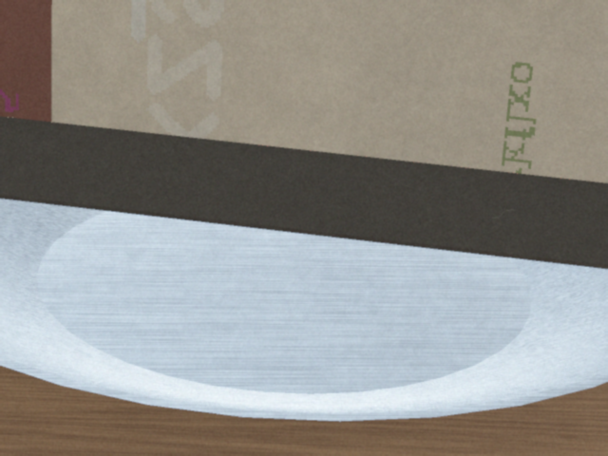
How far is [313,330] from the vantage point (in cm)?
47.2

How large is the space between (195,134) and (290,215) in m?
0.016

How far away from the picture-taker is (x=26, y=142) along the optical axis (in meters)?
0.232

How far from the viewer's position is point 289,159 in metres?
0.226

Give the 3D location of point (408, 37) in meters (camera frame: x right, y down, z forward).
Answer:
(0.013, -0.023, 0.218)

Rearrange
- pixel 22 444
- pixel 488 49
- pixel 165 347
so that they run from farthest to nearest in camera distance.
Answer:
1. pixel 165 347
2. pixel 22 444
3. pixel 488 49

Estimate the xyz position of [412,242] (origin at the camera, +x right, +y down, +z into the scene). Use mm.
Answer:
(14, 2, 228)

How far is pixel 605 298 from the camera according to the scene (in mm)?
484

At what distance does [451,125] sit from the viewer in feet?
0.724

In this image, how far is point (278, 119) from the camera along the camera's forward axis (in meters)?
0.224

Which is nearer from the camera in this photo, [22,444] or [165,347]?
[22,444]

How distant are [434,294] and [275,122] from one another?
277 millimetres

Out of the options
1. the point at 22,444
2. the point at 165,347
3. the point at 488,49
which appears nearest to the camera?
the point at 488,49

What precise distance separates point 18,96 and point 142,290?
0.262m

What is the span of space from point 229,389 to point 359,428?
0.033 m

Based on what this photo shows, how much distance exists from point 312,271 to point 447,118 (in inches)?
11.33

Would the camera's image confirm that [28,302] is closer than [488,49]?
No

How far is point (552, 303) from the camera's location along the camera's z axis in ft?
1.610

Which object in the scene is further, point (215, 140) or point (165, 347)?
point (165, 347)

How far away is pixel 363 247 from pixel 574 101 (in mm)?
308

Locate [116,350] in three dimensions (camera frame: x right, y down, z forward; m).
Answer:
(-0.047, 0.031, 0.455)

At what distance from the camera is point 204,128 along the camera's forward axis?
0.226m

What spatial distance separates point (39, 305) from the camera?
1.557 ft
